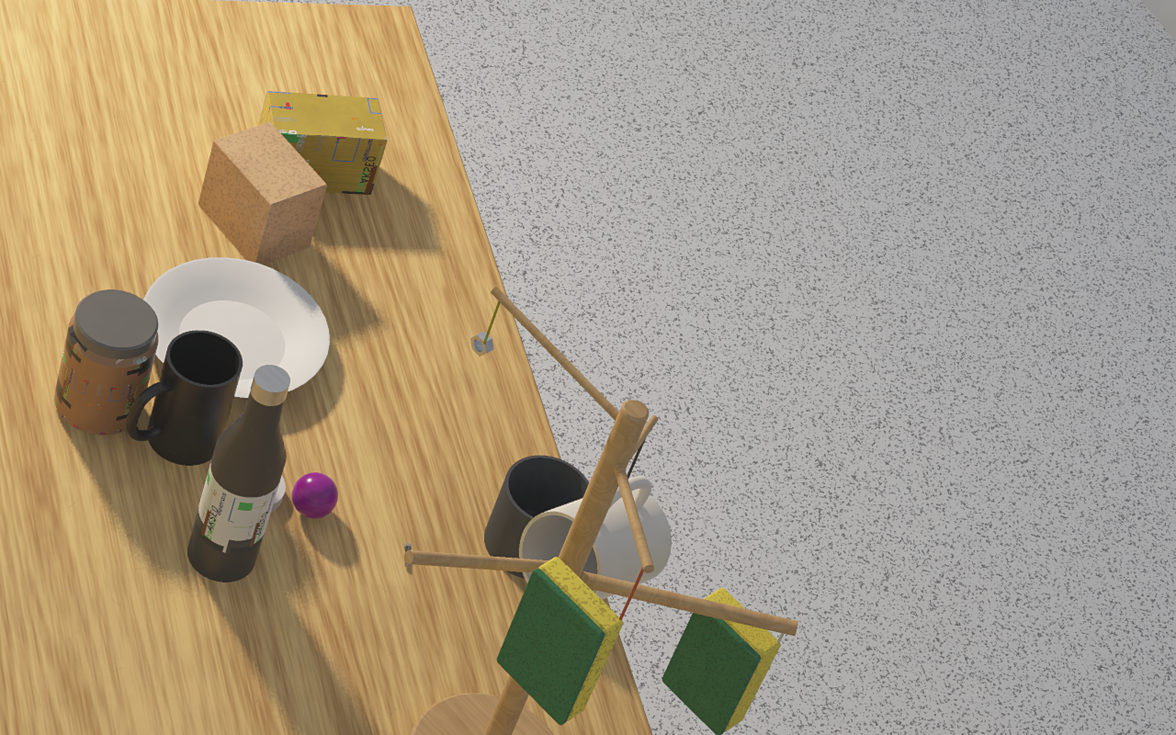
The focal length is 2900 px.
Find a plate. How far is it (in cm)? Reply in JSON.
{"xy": [243, 315], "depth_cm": 271.3}
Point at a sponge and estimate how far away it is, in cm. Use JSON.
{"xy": [719, 666], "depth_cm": 229.0}
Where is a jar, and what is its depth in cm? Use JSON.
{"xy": [106, 360], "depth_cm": 250.0}
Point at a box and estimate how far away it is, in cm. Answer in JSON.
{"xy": [262, 194], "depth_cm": 270.9}
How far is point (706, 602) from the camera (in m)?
2.256
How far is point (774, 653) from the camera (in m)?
2.277
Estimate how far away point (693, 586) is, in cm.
389.1
